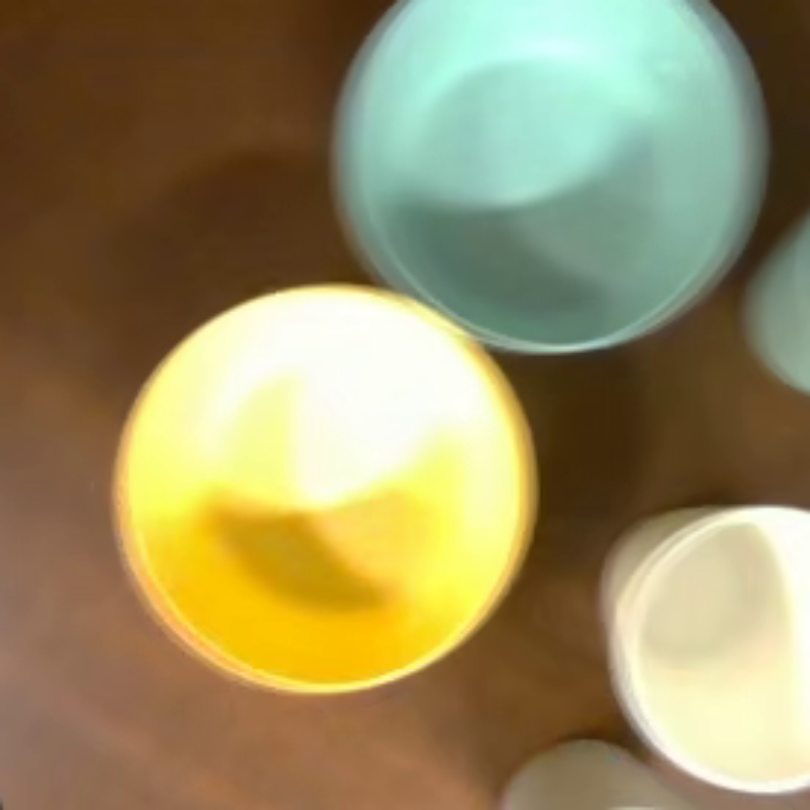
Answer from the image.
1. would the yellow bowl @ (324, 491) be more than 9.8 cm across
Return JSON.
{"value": true}
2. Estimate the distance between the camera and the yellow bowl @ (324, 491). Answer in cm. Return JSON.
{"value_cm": 32.9}
